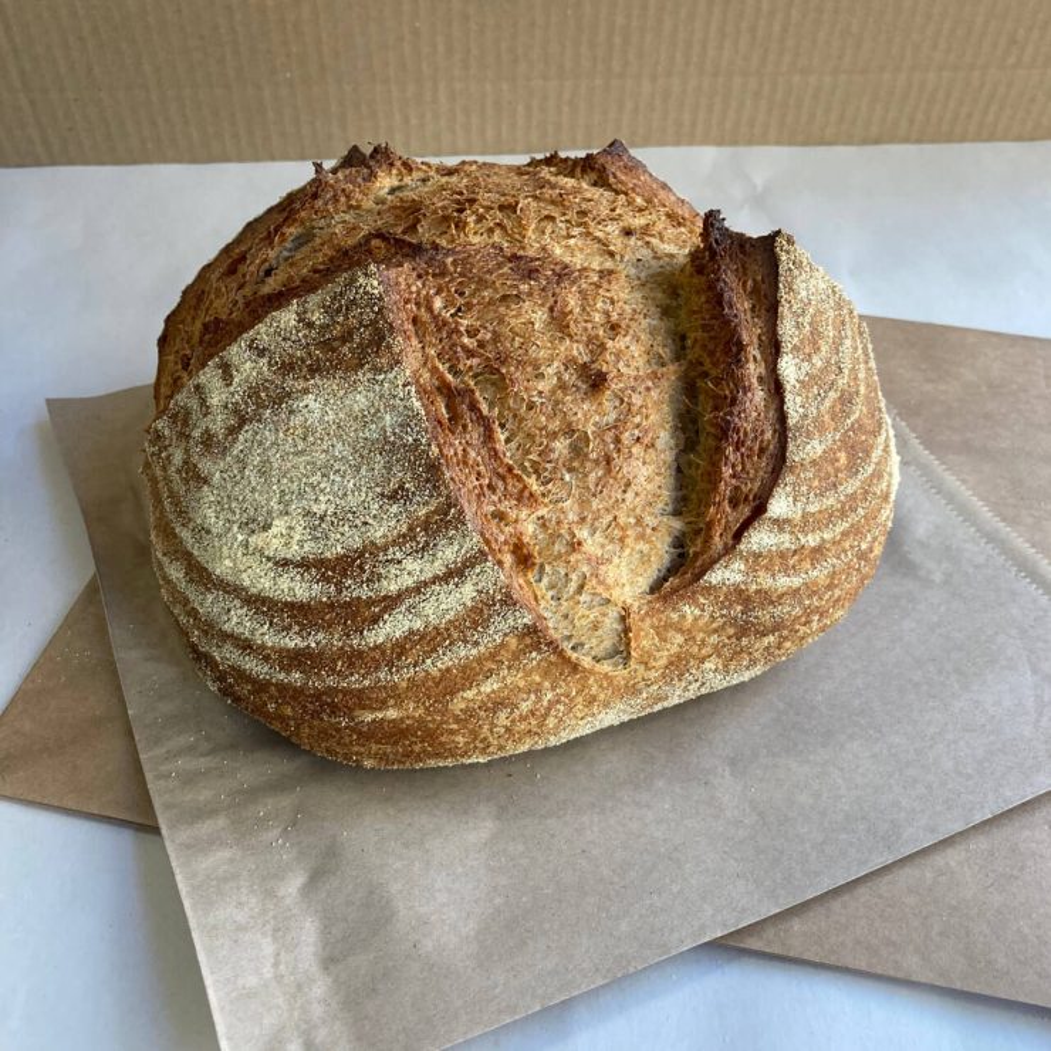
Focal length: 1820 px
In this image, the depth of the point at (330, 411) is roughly 20.6 in.
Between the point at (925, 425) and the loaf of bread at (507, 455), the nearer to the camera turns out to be the loaf of bread at (507, 455).
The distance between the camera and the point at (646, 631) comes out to 21.2 in.
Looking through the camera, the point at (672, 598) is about 21.2 in away.
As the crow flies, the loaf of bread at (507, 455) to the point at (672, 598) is 2.5 in.
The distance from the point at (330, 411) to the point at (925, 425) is 10.6 in.
